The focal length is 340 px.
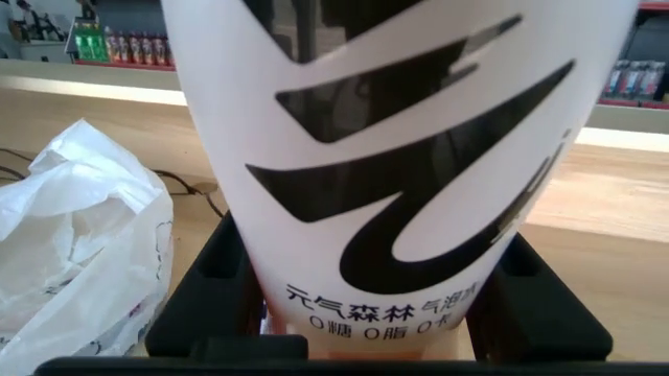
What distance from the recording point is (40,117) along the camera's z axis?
564mm

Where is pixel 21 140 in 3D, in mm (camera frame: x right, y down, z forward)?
(-556, -86, 605)

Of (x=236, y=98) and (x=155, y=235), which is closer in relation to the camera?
(x=236, y=98)

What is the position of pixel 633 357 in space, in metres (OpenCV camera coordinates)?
(0.264, 0.148, 0.296)

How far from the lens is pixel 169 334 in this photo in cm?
6.7

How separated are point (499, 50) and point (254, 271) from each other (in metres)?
0.070

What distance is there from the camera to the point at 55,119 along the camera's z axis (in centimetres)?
55.8

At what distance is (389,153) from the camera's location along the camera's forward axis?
4.8 centimetres

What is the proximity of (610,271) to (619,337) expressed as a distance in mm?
90

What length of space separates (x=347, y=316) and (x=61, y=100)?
65.5cm

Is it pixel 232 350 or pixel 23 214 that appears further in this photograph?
pixel 23 214

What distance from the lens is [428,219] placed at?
2.20 inches

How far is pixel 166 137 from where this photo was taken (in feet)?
1.708

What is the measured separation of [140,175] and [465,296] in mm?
377

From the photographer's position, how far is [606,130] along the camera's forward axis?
29.4 centimetres

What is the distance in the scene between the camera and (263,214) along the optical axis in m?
0.062

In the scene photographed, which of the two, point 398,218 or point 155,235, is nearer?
point 398,218

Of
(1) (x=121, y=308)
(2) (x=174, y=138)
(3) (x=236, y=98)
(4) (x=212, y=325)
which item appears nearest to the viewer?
(3) (x=236, y=98)

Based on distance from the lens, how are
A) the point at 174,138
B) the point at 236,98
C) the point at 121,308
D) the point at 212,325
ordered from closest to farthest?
the point at 236,98
the point at 212,325
the point at 121,308
the point at 174,138

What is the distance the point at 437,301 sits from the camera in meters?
0.070

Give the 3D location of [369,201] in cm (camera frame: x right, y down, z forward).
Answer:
(0.6, 0.2, 5.3)

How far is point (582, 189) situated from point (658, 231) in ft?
0.358

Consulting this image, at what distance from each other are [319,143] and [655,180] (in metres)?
0.481
